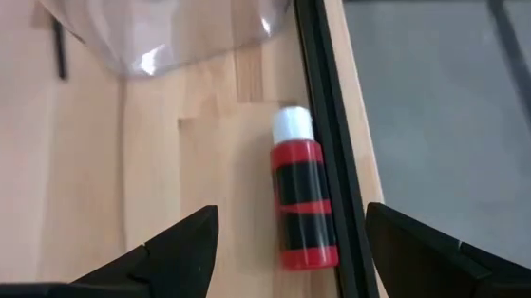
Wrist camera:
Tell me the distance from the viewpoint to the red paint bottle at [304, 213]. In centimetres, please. 18 centimetres.
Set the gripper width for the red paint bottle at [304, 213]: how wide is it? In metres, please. 0.03 metres.
